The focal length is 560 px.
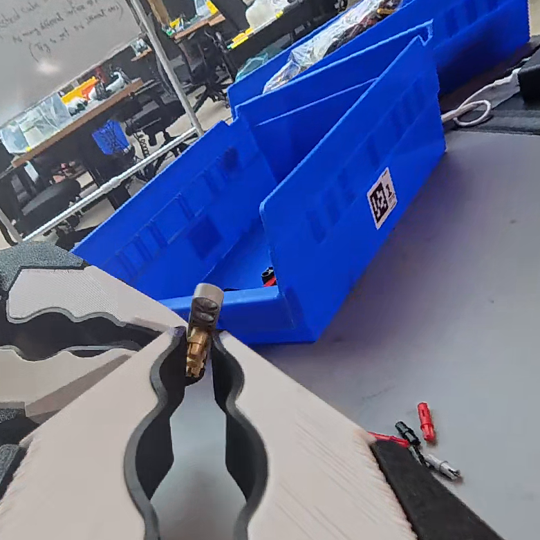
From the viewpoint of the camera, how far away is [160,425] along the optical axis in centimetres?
9.6

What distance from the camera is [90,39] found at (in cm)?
238.5

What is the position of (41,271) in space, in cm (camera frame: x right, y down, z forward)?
(-9.5, 0.3, 22.4)

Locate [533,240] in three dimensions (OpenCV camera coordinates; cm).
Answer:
(15.6, -1.0, 37.1)

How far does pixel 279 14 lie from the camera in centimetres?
262.9

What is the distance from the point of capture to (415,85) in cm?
49.4

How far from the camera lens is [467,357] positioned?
0.302m

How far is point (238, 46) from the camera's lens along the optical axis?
103.76 inches

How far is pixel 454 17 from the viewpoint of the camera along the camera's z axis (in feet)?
2.159

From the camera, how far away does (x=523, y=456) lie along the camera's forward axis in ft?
0.767

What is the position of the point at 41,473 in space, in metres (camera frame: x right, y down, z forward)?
(-0.036, 0.033, 0.080)

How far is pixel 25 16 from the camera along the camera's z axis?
226.9cm
